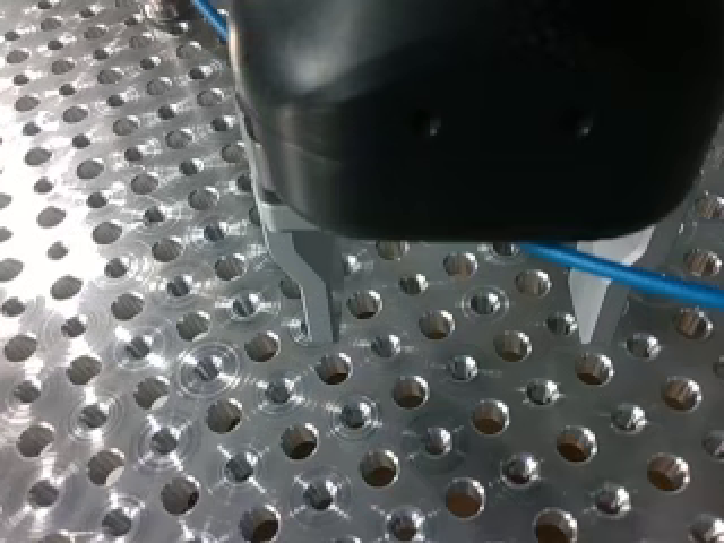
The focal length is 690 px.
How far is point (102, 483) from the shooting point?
163mm

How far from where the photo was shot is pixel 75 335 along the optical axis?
0.188 metres

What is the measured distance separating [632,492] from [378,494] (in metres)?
0.056

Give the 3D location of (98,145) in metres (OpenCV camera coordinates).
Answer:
(-0.084, -0.040, 0.229)

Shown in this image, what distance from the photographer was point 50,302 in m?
0.194

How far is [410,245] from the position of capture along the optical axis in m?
0.191

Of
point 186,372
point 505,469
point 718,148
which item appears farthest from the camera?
point 718,148

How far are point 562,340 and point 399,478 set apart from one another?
0.053m

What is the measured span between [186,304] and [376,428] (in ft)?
0.209

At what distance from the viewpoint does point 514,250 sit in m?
0.186

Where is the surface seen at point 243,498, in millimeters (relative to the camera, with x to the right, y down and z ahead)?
(-27, 51, 155)

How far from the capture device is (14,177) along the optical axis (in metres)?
0.224

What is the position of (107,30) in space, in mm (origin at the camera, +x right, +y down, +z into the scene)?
(-93, -89, 264)

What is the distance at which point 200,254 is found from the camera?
0.198 meters

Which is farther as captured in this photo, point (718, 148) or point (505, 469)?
point (718, 148)

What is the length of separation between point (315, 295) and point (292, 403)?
30mm

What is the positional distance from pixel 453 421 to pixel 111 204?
0.123 meters

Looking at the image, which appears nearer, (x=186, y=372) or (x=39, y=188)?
(x=186, y=372)

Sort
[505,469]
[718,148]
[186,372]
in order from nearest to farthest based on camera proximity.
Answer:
[505,469], [186,372], [718,148]

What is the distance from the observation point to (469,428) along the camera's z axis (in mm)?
158

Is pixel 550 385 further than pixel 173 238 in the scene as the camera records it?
No

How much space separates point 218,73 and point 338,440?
0.142m

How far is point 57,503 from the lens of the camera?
0.161 m
